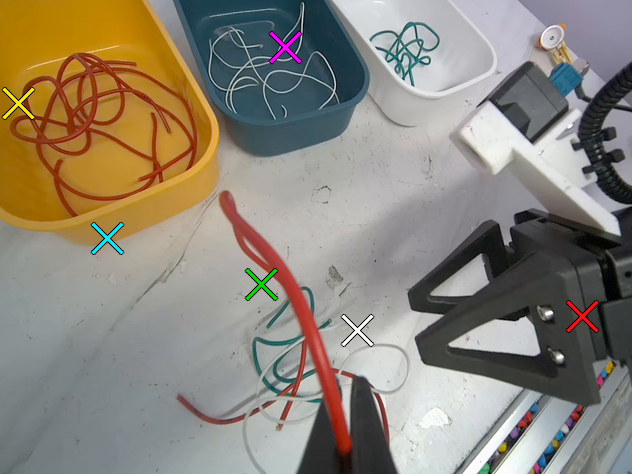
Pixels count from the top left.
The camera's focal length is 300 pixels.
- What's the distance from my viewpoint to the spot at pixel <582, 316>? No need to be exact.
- Around 5 in.
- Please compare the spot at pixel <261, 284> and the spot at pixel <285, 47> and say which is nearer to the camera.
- Going with the spot at pixel <261, 284>.
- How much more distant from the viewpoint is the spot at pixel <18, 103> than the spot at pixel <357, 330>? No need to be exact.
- That's about 2 in.
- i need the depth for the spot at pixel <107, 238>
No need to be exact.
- About 11 in from the camera.
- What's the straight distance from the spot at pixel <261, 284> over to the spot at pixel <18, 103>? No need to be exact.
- About 12 in, straight-line.
